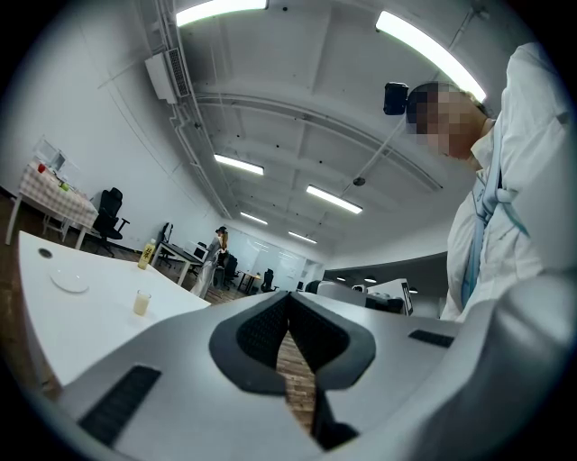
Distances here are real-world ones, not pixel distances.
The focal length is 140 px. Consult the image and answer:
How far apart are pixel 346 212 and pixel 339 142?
7.844 ft

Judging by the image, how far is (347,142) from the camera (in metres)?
2.141

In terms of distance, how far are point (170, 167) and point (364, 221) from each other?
5797 mm

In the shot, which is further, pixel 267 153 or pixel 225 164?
pixel 225 164

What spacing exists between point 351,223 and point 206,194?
5345 mm

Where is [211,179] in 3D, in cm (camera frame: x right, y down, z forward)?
(-255.8, -164.0, 408.2)

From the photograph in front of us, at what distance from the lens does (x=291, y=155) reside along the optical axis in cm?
290.9

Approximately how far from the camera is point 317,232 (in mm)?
5871

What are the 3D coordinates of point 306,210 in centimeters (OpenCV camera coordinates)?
(68.0, -67.1, 496.8)

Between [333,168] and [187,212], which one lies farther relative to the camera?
[187,212]

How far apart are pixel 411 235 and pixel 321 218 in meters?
3.155

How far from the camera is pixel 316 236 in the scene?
5.853 metres

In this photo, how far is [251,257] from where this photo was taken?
5.336m

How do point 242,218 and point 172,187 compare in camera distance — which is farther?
point 242,218

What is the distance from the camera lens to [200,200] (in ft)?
13.989

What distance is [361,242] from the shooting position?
4142 mm

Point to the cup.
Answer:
(141, 302)

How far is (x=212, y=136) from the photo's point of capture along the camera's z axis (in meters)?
2.978
